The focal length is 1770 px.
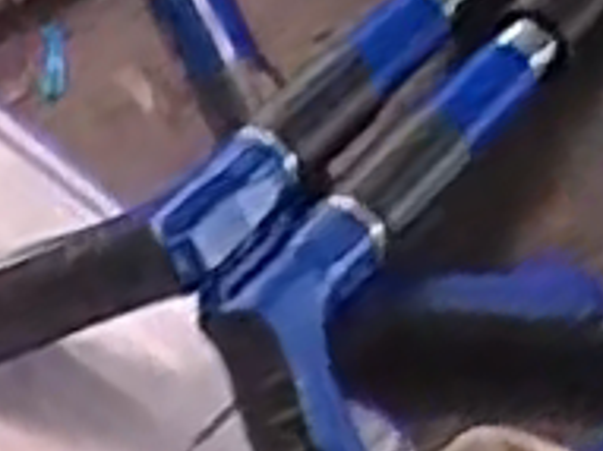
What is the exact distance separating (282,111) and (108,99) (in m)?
0.108

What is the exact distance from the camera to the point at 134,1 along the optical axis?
767 mm

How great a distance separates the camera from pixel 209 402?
0.647 metres

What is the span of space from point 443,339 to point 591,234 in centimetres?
9.2

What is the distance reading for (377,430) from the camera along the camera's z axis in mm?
650

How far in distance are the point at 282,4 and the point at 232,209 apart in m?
0.171

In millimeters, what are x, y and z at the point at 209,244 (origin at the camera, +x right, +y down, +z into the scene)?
(-31, 6, 604)

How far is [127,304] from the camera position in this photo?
62.6 cm

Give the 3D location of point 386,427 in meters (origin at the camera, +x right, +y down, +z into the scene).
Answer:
(0.030, 0.073, 0.650)

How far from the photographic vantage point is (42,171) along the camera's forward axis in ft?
2.336

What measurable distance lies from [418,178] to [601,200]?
94 mm

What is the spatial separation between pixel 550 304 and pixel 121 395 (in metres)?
0.163

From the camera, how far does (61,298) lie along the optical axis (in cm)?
63.3

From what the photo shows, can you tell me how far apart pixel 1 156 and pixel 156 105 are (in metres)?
0.071

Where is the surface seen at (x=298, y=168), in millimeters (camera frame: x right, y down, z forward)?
(-1, -21, 657)

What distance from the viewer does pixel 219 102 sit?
0.731 meters

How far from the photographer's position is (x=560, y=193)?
729 millimetres

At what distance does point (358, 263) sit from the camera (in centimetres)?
63.3
